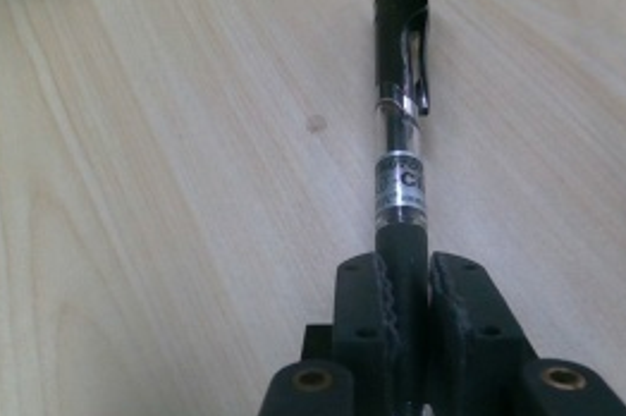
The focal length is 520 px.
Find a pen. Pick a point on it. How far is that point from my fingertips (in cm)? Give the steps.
Where the fingertips would meet: pixel (400, 307), depth ≈ 11.2 cm
Pen: pixel (397, 204), depth ≈ 10.5 cm
Ahead = object depth - fingertip depth = 10.5 - 11.2 = -0.7 cm
Right of the fingertips ≈ -0.1 cm
Down from the fingertips ≈ -2.1 cm
Distance = sqrt(ahead^2 + right^2 + down^2) = sqrt((-0.7)^2 + (-0.1)^2 + (-2.1)^2) = 2.2 cm
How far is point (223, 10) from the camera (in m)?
0.176
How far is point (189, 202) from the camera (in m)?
0.141
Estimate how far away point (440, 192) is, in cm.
13.5
